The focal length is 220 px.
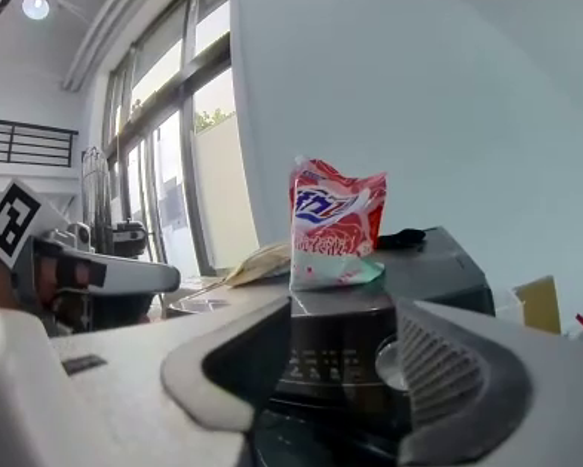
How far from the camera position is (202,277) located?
2088 mm

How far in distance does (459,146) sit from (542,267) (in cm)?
69.2

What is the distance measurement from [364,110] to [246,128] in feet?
2.33

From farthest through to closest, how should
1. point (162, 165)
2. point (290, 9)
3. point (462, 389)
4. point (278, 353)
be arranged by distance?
1. point (162, 165)
2. point (290, 9)
3. point (278, 353)
4. point (462, 389)

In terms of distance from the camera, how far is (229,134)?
182.2cm

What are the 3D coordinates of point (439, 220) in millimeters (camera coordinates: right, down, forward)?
(633, -40, 831)

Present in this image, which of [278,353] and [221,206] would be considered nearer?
[278,353]

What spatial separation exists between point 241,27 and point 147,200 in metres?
2.19

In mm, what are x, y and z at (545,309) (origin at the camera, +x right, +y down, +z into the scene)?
(1075, 412, 600)

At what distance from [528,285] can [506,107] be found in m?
0.82

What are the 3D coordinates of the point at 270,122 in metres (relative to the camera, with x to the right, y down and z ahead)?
(-0.138, -0.615, 1.183)

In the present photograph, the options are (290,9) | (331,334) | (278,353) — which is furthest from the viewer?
(290,9)

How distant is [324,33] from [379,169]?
2.810ft

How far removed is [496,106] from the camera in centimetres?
60.5

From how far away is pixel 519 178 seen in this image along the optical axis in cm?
61.6

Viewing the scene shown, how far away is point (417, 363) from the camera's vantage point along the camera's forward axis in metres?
0.08

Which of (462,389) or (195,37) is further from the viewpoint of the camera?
(195,37)

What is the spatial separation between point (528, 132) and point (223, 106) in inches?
87.53

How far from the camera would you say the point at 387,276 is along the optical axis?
1.073 ft

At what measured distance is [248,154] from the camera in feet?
4.23

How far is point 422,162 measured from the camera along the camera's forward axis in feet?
2.71

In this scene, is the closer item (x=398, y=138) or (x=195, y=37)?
(x=398, y=138)

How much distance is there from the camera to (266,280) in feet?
1.81
